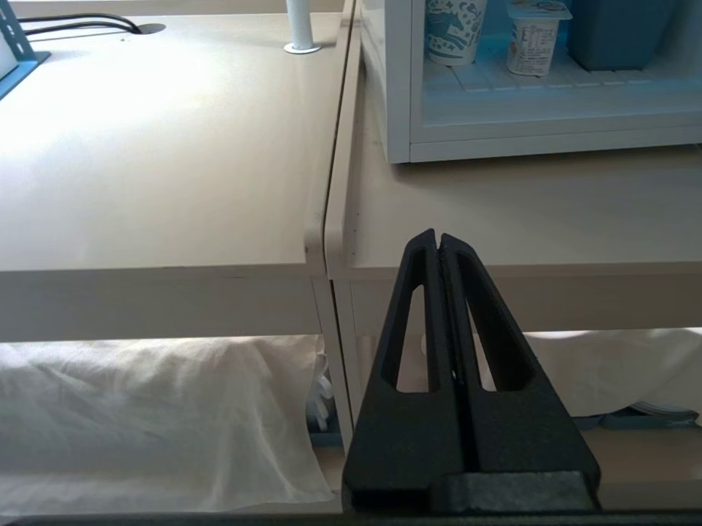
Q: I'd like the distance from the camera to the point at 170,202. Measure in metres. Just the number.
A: 0.462
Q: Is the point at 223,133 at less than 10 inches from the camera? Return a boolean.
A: false
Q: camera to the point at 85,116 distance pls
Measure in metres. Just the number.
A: 0.607
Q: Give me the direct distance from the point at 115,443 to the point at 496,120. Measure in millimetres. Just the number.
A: 717
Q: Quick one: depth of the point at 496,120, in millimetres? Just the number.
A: 443
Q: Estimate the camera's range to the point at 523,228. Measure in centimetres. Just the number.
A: 40.6
